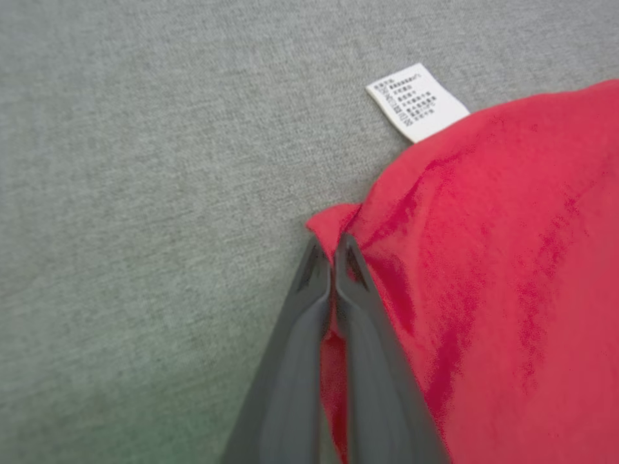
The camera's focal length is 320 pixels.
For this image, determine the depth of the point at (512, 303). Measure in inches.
4.0
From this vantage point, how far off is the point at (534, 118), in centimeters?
11.5
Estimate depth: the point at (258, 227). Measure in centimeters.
10.2
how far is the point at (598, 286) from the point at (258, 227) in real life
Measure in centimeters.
12.3
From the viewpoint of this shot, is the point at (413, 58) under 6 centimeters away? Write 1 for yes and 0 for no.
0
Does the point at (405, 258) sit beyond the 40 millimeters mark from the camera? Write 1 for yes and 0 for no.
1
